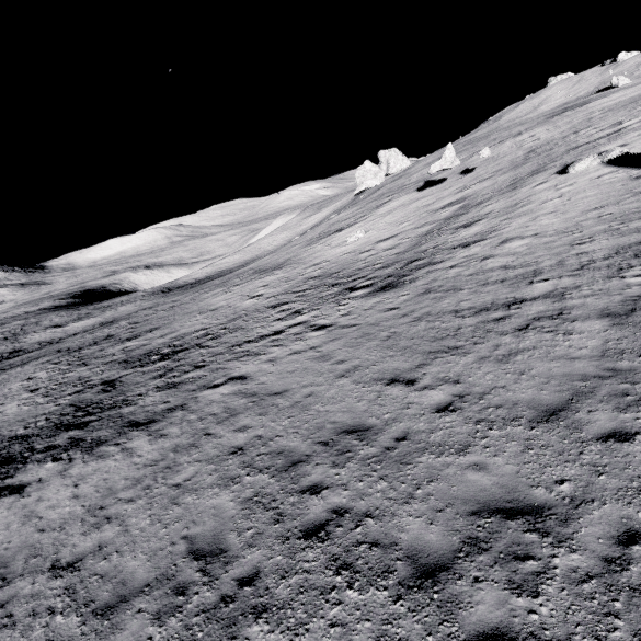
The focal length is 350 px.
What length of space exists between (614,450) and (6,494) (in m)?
17.3

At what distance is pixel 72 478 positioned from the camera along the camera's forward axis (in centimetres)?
1174

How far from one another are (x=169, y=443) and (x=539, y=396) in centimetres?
1100

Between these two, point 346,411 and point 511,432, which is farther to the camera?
point 346,411

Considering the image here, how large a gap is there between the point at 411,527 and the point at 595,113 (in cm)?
4227

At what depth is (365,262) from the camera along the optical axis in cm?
2504

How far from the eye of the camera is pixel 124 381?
2018 centimetres

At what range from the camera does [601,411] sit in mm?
6718

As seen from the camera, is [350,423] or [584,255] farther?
[584,255]

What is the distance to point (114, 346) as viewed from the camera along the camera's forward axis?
30.9m

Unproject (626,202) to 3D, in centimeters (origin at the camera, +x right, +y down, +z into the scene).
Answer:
(1360, -526, 1529)

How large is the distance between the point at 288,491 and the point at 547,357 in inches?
281

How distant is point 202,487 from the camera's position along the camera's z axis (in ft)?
29.7

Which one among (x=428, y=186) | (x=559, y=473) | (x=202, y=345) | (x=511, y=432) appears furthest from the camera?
(x=428, y=186)

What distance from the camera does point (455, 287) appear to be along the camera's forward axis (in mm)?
15209

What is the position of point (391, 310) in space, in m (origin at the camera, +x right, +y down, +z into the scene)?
(3.22, -0.44, 15.71)

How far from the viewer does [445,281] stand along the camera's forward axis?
16.3m

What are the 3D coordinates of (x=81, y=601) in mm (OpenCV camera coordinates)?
(-4672, 5496, 6991)

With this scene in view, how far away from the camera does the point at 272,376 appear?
13983 mm

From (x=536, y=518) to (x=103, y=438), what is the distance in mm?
14640

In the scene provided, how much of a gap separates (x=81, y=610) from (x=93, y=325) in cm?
5655

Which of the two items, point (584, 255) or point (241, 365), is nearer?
point (584, 255)

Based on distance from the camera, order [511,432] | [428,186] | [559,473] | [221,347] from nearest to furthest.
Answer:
[559,473]
[511,432]
[221,347]
[428,186]
